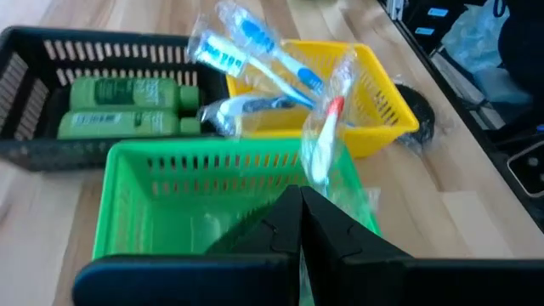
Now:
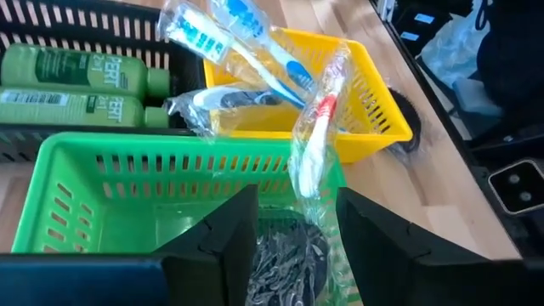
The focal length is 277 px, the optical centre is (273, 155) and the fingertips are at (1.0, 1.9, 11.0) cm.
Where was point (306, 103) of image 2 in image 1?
[316, 104]
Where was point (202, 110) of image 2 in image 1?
[228, 117]
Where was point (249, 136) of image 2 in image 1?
[268, 136]
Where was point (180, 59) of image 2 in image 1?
[206, 76]
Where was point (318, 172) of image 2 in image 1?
[328, 163]
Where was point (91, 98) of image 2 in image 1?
[138, 114]
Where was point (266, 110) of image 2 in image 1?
[282, 112]
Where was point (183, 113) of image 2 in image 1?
[212, 120]
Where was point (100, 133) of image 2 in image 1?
[149, 141]
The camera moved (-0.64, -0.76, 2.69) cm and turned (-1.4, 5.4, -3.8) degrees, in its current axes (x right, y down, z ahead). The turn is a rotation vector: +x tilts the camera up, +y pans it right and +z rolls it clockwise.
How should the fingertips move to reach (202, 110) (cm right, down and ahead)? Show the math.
In image 1: (228, 117)
Lens distortion: small
With the camera's turn undone = (228, 117) rotated by (1.4, -5.4, 3.8) degrees = (203, 105)
Shift in y = 105 - 110 = -5 px, too small to triangulate
Estimated depth ≈ 14.2 cm
Right of the camera = (x - centre x) · depth / focal length = (202 - 273) · 14.2 / 277 = -3.6 cm
Down from the camera = (y - centre y) · depth / focal length = (110 - 155) · 14.2 / 277 = -2.3 cm
Offset = (right, down, depth) - fingertips = (-3.6, -2.3, 14.2) - (1.0, 1.9, 11.0) = (-4.6, -4.2, 3.2) cm
Is that point where the fingertips would close? no
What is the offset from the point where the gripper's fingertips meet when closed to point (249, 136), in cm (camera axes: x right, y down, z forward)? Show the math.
In image 1: (268, 136)
Lens distortion: small
With the camera's turn undone = (268, 136) rotated by (1.4, -5.4, 3.8) degrees = (243, 128)
Shift in y = 128 - 136 = -8 px, too small to triangulate
Estimated depth ≈ 15.9 cm
Right of the camera = (x - centre x) · depth / focal length = (249 - 273) · 15.9 / 277 = -1.4 cm
Down from the camera = (y - centre y) · depth / focal length = (136 - 155) · 15.9 / 277 = -1.1 cm
Offset = (right, down, depth) - fingertips = (-1.4, -1.1, 15.9) - (1.0, 1.9, 11.0) = (-2.4, -3.0, 4.9) cm
Is that point where the fingertips would close? no
